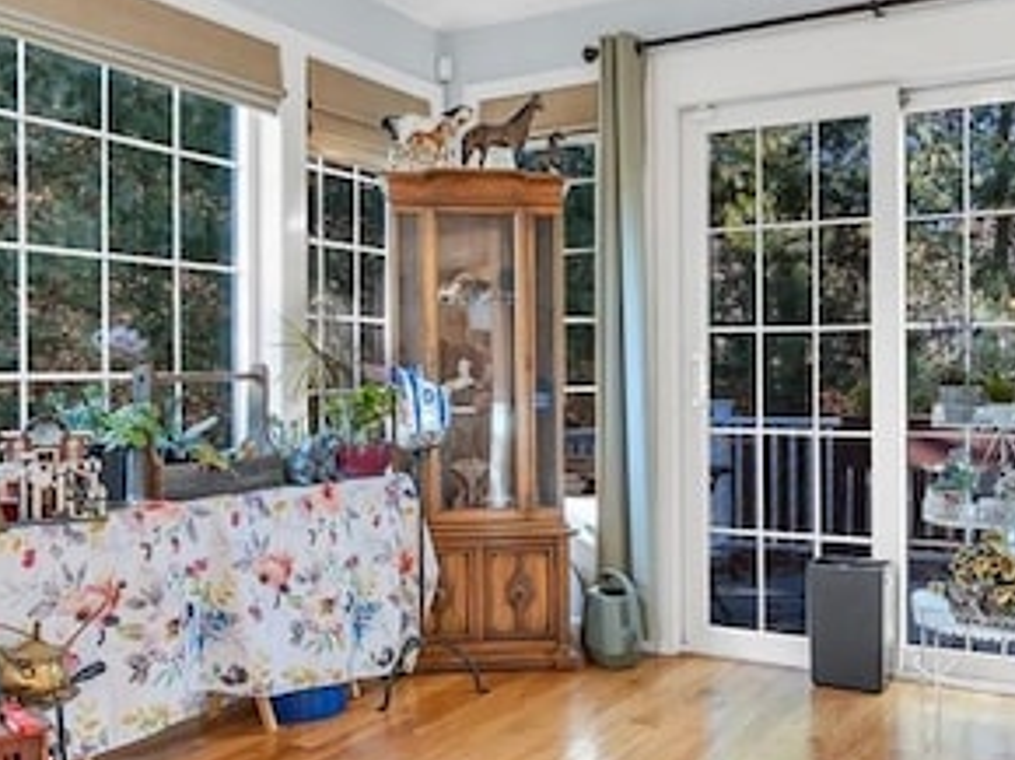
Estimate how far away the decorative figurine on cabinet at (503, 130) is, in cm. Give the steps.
Edge pixels: (460, 150), (543, 108)
True span ≈ 37.8 cm
Apparent span = √((543 − 460)² + (150 − 108)²) = 93 px
Focal length ≈ 1080 px
Depth = focal length × true span ÷ apparent span = 1080 × 37.8 ÷ 93 = 439.0 cm
